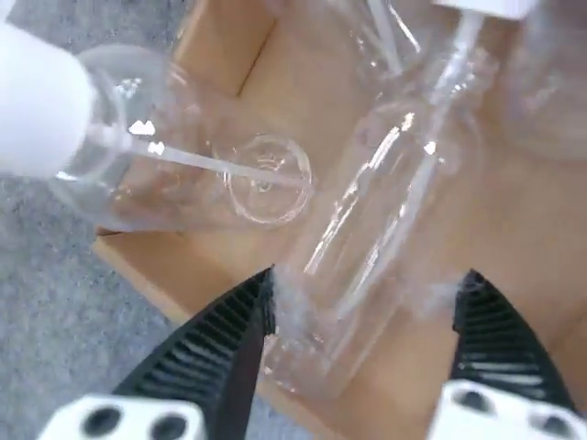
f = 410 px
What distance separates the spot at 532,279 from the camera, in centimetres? Approximately 13.2cm
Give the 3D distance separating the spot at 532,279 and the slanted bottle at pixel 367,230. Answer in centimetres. Approximately 5.4cm
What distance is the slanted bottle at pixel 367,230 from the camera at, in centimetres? Approximately 14.6cm
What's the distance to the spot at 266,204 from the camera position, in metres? Approximately 0.160m
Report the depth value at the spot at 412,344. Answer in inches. Approximately 5.6in
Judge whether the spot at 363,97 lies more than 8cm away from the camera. Yep
